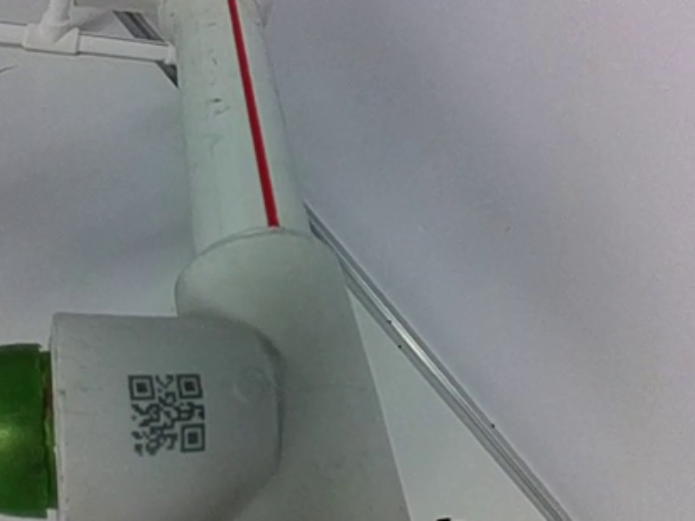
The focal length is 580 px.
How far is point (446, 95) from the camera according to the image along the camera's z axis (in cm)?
52.4

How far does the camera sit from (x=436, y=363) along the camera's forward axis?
634 mm

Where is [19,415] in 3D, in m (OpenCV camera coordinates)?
(-0.040, 0.019, 0.062)

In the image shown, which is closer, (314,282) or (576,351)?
(314,282)

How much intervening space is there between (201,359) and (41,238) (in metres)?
0.488

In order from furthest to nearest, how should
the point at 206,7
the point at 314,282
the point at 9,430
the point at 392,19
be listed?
the point at 392,19 > the point at 206,7 > the point at 314,282 > the point at 9,430

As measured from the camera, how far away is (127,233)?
1.739 feet

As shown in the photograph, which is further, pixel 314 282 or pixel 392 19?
pixel 392 19

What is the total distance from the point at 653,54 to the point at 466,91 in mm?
175

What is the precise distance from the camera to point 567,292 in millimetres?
527

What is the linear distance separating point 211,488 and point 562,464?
2.077 feet

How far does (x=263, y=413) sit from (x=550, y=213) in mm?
480

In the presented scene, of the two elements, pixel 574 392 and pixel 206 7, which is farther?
pixel 574 392

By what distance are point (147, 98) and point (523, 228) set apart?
44.2cm

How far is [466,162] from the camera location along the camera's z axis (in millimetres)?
540

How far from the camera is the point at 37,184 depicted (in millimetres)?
508

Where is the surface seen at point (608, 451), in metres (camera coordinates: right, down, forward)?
(0.281, 0.203, 0.560)

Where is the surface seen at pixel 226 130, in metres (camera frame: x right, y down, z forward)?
(-0.022, -0.024, 0.102)

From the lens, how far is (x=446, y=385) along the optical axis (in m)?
0.621

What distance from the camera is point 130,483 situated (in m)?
0.062

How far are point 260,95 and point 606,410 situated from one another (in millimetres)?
552

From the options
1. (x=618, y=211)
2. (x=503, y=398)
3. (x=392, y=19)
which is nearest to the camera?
(x=618, y=211)

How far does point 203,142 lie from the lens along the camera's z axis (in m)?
0.103
